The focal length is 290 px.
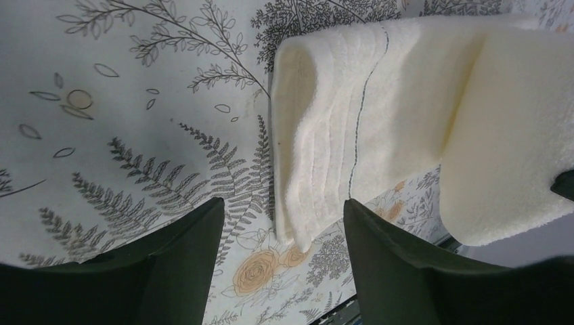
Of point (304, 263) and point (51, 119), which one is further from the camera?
point (304, 263)

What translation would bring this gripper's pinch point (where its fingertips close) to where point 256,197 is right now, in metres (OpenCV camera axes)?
(-0.017, 0.001, 0.035)

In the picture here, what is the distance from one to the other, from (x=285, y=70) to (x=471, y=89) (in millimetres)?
179

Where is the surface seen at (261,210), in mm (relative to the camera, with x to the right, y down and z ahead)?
(-18, 30, 193)

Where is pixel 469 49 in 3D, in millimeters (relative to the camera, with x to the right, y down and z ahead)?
(148, -94, 235)

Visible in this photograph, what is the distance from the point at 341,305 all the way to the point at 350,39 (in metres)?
0.309

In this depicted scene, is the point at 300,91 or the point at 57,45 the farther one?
the point at 300,91

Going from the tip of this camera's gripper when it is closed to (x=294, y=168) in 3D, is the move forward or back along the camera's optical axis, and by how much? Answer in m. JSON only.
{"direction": "forward", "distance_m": 0.032}

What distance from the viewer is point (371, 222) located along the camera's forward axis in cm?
10.6

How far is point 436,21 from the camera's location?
21.1 centimetres

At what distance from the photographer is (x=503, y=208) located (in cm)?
20.6

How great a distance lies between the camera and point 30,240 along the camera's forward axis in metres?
0.114

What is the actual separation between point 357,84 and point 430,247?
12.0 centimetres

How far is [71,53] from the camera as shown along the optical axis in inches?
3.91

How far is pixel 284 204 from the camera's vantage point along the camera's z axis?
0.630 feet

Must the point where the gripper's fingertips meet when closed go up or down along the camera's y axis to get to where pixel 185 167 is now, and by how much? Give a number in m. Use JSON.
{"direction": "up", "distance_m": 0.019}

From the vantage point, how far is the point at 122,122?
118 millimetres

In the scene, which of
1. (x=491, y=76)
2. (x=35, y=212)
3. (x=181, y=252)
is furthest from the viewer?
(x=491, y=76)

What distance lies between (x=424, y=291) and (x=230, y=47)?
0.122 meters

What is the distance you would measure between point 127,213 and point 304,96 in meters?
0.104

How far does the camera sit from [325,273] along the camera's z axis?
28.8 cm

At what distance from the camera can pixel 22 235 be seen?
11.2cm

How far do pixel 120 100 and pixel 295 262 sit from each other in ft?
0.601

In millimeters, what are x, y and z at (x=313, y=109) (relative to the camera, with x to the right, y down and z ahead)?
(13, -30, 155)

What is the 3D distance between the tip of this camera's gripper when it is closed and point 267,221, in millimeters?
57

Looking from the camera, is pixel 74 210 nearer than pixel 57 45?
No

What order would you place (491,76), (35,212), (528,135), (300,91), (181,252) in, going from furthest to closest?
(491,76), (528,135), (300,91), (35,212), (181,252)
